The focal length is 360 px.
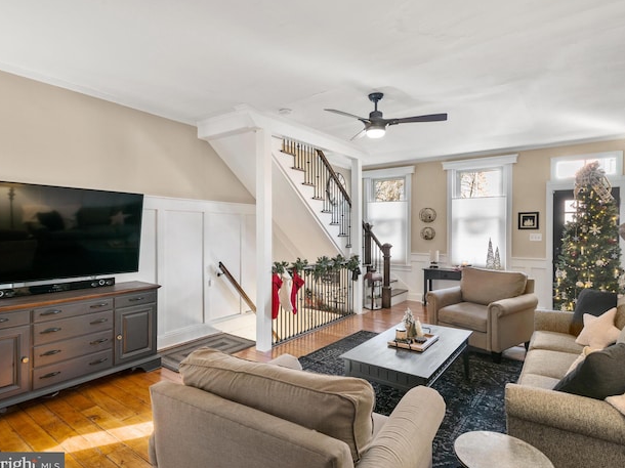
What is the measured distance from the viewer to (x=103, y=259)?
3.63m

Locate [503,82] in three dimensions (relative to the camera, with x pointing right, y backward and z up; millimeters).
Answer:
(1809, -3380, 1435)

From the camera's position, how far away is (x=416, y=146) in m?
6.06

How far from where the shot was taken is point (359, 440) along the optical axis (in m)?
1.22

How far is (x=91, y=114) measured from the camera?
3731 mm

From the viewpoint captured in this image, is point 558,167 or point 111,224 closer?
point 111,224

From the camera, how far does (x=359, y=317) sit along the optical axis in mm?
5787

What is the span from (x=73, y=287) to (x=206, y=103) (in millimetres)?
2331

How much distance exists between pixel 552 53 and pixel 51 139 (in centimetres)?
450

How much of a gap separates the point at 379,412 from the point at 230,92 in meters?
3.28

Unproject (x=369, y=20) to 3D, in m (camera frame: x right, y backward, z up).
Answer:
(0.38, -2.40, 1.43)

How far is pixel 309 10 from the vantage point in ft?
7.48

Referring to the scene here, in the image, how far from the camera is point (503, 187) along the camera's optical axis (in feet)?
20.6

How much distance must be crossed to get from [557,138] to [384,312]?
12.5 feet

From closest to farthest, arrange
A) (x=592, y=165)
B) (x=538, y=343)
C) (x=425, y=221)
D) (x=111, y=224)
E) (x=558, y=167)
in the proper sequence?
(x=538, y=343), (x=111, y=224), (x=592, y=165), (x=558, y=167), (x=425, y=221)

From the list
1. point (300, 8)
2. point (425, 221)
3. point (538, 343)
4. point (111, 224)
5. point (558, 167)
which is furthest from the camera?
point (425, 221)

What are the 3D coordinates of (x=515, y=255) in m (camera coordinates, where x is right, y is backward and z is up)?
(3.48, -6.12, -0.37)

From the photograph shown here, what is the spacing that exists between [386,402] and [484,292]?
86.8 inches

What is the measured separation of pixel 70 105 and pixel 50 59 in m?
0.65

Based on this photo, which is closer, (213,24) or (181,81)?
(213,24)

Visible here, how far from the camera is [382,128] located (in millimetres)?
3687

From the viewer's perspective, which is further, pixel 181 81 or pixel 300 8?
pixel 181 81

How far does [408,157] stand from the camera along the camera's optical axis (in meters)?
6.79
